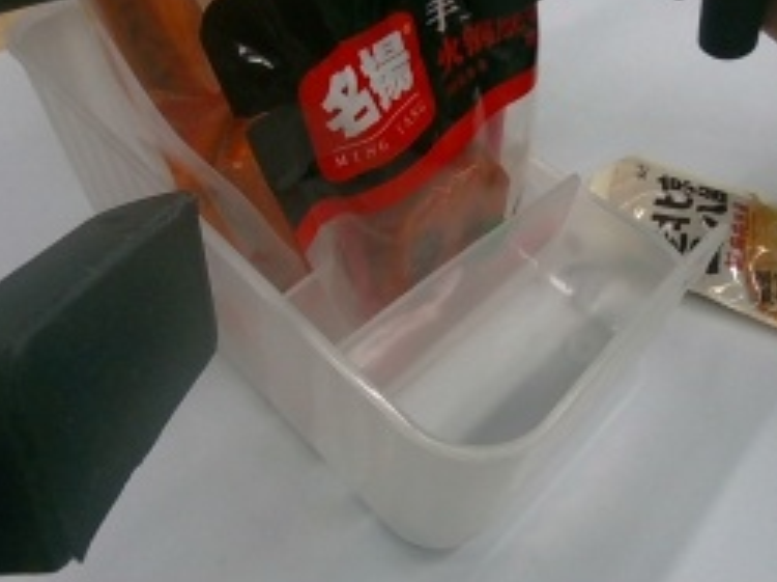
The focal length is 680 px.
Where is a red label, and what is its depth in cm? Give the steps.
Pixel: (365, 91)
Opposite edges: (308, 130), (425, 71)
Span in the image = √((425 − 308)² + (130 − 71)²) = 131 px
Real span ≈ 3.5 cm
Distance = focal length × real span / span in the image = 680 × 3.5 / 131 = 18.2 cm
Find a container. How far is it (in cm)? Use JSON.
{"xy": [445, 399], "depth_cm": 25.9}
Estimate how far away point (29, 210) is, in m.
0.298
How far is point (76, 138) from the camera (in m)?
0.237
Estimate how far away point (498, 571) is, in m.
0.218
